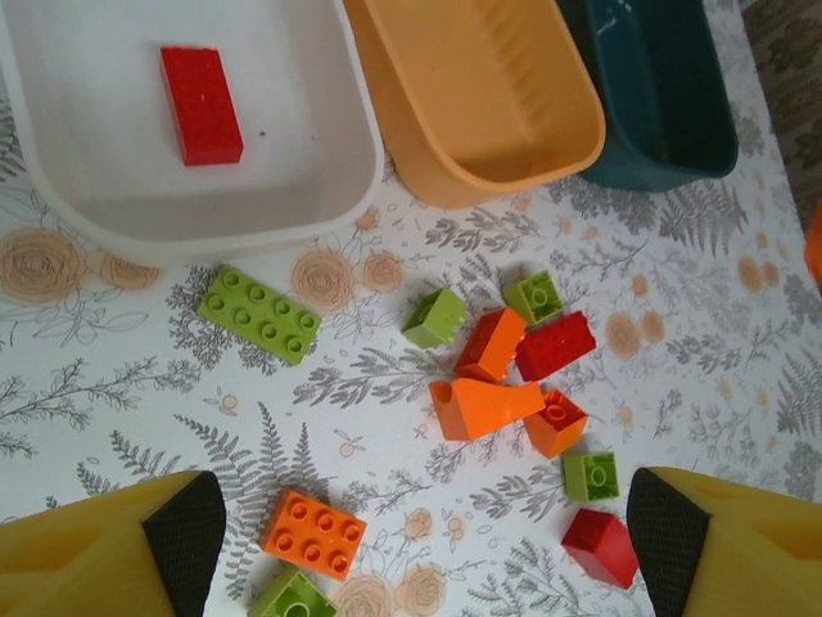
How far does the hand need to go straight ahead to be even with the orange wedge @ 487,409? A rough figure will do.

Approximately 18 centimeters.

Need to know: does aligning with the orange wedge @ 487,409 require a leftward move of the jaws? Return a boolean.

False

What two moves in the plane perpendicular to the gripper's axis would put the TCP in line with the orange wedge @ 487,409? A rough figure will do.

4 centimeters right / 12 centimeters down.

